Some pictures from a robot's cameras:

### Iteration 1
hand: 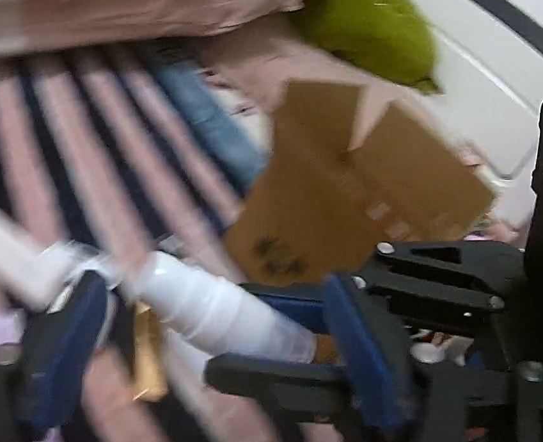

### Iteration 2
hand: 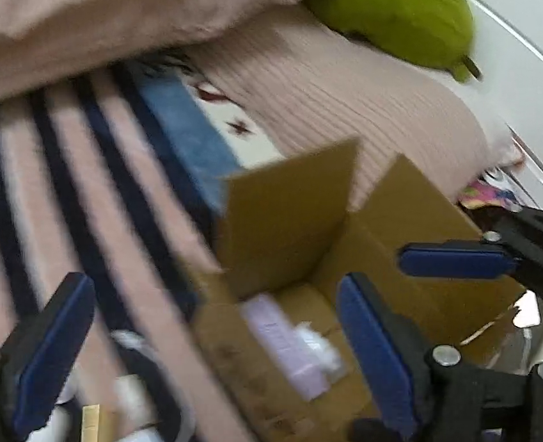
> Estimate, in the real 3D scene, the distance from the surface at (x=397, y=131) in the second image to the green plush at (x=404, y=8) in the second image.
246 mm
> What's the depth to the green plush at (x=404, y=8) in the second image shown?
542 mm
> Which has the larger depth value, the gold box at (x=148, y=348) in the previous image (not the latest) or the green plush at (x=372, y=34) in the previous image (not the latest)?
the green plush
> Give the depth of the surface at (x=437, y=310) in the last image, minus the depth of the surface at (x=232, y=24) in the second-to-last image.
-274 mm
